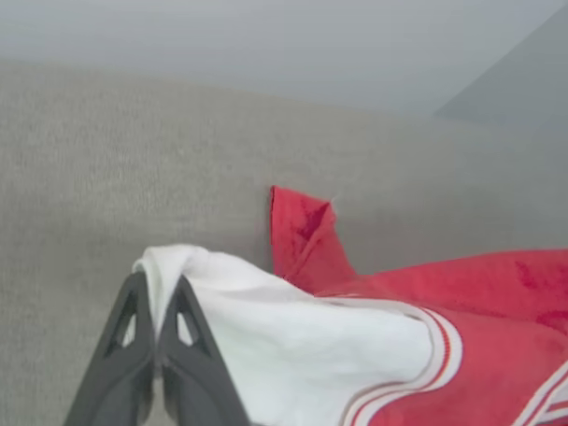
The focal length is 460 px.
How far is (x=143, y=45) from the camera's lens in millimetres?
572

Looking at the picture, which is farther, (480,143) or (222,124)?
(480,143)

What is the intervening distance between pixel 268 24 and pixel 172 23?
4.71 inches

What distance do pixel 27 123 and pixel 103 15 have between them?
9.85 inches

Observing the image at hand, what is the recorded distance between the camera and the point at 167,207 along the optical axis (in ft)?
1.125

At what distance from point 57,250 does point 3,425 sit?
0.116 metres

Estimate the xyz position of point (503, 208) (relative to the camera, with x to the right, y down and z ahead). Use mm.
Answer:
(209, -2, 511)

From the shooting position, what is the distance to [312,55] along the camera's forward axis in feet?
2.165

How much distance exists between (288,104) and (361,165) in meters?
0.090

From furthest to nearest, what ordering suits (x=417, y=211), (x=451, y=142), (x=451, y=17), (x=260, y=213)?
(x=451, y=17)
(x=451, y=142)
(x=417, y=211)
(x=260, y=213)

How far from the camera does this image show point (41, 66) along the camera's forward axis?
1.210ft

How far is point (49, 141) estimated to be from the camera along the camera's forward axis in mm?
329

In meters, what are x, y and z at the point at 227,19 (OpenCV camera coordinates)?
(-0.069, -0.235, 0.570)

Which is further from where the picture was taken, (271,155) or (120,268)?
(271,155)

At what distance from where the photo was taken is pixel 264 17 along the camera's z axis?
1.910 feet

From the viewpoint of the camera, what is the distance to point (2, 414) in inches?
9.16

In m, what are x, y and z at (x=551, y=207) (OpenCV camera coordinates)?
(0.271, -0.003, 0.550)

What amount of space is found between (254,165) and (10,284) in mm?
221

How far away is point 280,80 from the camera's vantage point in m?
0.689

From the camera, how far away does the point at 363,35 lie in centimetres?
64.8

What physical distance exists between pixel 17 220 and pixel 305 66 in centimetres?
48.8

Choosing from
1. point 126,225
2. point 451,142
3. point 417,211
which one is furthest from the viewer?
point 451,142
